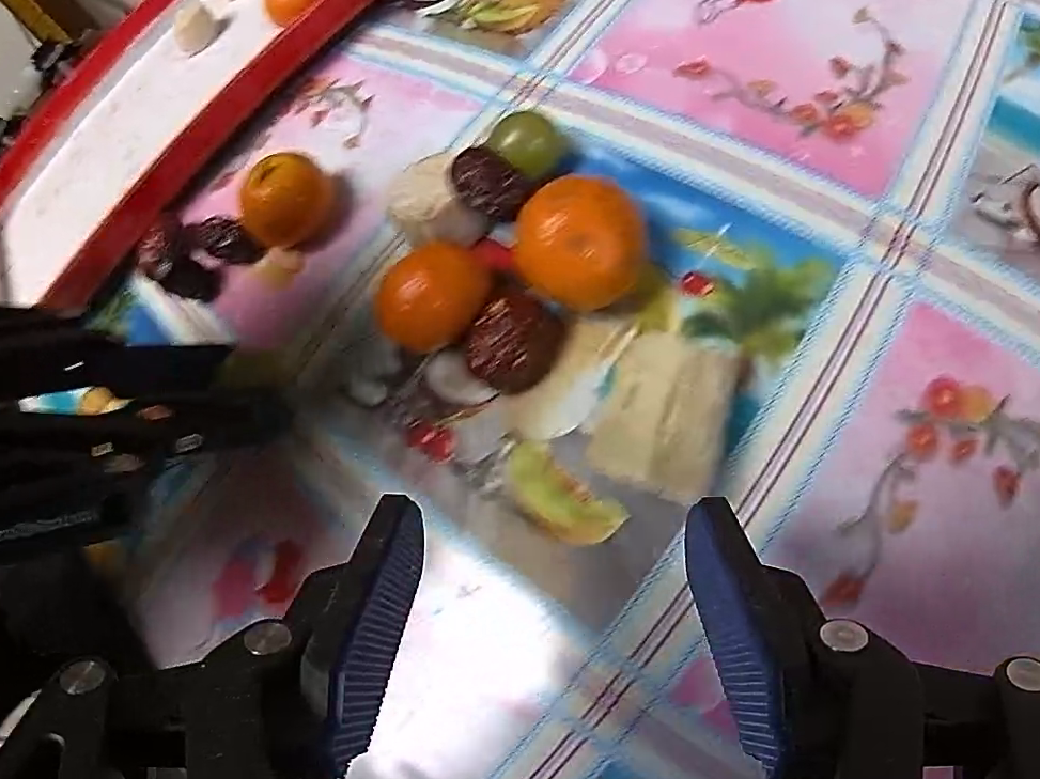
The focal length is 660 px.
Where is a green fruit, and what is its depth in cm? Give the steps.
Location: (524, 139)
Edges: (499, 120), (560, 164)
Span in the image = sqrt((560 - 499)^2 + (164 - 120)^2) = 75 px
True span: about 2.5 cm
Distance = focal length * true span / span in the image = 660 * 2.5 / 75 = 22.0 cm
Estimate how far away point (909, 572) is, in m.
0.142
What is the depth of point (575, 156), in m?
0.220
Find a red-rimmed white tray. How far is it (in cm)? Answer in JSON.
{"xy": [114, 144], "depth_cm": 32.3}
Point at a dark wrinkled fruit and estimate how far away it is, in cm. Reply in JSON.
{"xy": [482, 177], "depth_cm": 18.5}
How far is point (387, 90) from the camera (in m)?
0.264
